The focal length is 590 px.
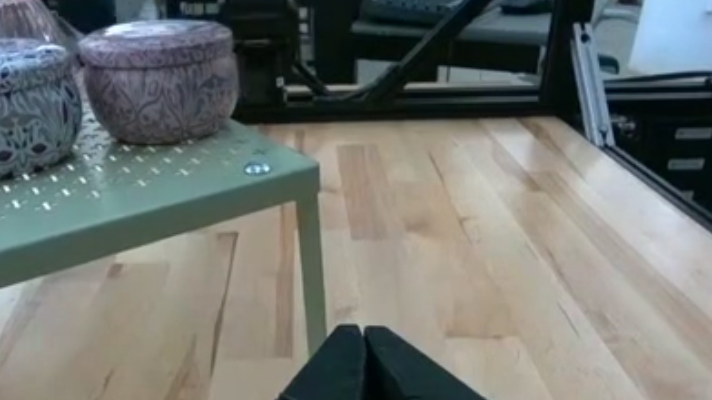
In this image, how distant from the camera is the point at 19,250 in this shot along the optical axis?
155 millimetres

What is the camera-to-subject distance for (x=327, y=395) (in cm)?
7.4

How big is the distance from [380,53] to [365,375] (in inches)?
37.02

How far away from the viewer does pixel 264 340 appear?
0.325 metres

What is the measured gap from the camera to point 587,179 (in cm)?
56.0

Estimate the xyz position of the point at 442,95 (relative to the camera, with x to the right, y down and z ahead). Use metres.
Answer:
(0.105, -0.129, 0.756)

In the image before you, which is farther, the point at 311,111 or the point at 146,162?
the point at 311,111

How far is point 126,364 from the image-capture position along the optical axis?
0.303m

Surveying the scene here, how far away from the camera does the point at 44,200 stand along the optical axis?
0.177 meters

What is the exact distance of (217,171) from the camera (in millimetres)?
201

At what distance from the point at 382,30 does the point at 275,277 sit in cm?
66.6

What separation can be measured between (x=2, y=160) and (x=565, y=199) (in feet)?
1.441

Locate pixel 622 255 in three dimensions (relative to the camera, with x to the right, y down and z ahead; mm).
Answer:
(188, 40, 429)

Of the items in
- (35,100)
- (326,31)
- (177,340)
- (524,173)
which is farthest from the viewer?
(326,31)

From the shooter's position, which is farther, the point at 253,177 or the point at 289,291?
the point at 289,291

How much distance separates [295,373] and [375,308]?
77 millimetres

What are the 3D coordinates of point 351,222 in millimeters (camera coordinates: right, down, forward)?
(-5, 19, 468)

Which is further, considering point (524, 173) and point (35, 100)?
point (524, 173)

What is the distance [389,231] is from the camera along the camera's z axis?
1.495ft

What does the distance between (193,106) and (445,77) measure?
0.720 meters

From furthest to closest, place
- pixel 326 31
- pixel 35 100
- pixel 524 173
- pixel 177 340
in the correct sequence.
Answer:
pixel 326 31, pixel 524 173, pixel 177 340, pixel 35 100

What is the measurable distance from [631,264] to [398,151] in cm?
27.0

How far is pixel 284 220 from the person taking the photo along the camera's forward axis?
0.467 meters
